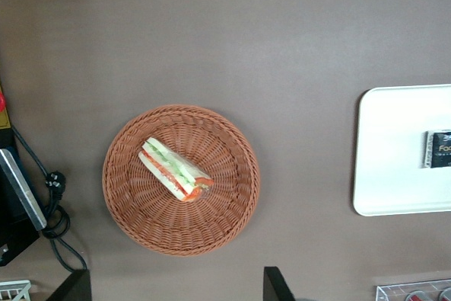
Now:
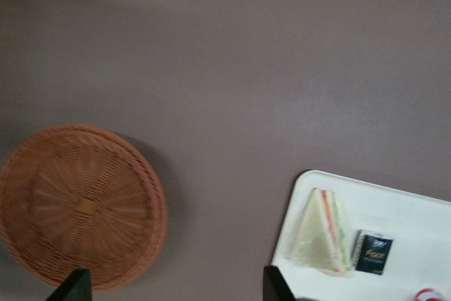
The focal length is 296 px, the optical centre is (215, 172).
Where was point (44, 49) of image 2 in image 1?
[104, 49]
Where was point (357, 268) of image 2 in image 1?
[432, 166]
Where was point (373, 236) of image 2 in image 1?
[441, 133]
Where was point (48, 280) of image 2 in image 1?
[169, 251]
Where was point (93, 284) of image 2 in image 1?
[205, 245]
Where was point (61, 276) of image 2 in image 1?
[177, 246]
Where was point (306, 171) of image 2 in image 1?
[367, 91]
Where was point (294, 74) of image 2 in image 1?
[335, 3]
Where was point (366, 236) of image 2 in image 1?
[434, 135]
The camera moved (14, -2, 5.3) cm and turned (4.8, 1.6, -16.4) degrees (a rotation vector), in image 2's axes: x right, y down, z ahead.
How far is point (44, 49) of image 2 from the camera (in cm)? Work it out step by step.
In image 1: (104, 49)
Lens distortion: small
Without the rotation = (104, 49) rotated by (-4.8, -1.6, 16.4) degrees = (134, 49)
Parallax in x = 134 - 44 = 90 px
Pixels from centre = 134 - 215 = -81 px
Depth = (focal length * move right - pixels from centre * move ahead) / parallax = (296 * 14 - (-81) * 5.3) / 90 = (4144 - (-429.3)) / 90 = 4573.3 / 90 = 50.8 cm
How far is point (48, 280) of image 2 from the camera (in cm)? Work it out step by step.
In image 1: (169, 251)
Lens distortion: small
Without the rotation = (169, 251) rotated by (-4.8, -1.6, 16.4) degrees = (135, 260)
Parallax in x = 135 - 48 = 87 px
Pixels from centre = 135 - 215 = -80 px
Depth = (focal length * move right - pixels from centre * move ahead) / parallax = (296 * 14 - (-80) * 5.3) / 87 = (4144 - (-424)) / 87 = 4568 / 87 = 52.5 cm
